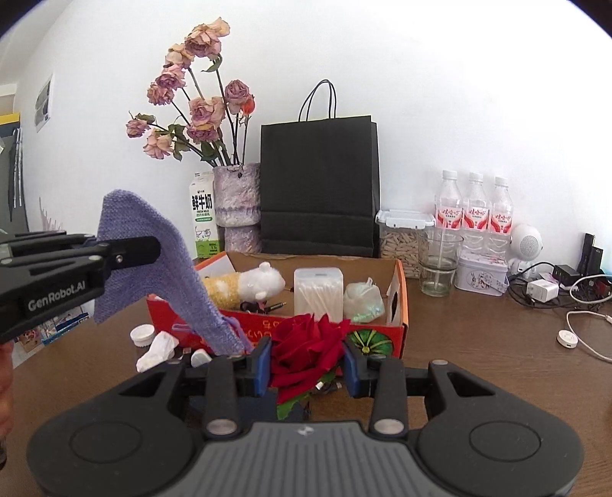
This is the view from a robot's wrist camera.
Is the camera closer to the spot at column 471, row 292 than to the spot at column 253, row 358? (yes/no)

No.

Pick the farther one: the spot at column 492, row 433 or the spot at column 236, row 304.

spot at column 236, row 304

Which lies at the greater depth: the spot at column 451, row 353 or the spot at column 164, row 255?

spot at column 451, row 353

Tell me the distance from the viewpoint to the spot at column 401, row 118. (Unit: centimeters)

54.3

Checking: how far is the spot at column 236, row 304 from the spot at column 401, row 118? (Unit: centimeters)

52.6

how far the spot at column 492, row 433 from the spot at column 164, row 255
(Unit: centimeters)

19.2

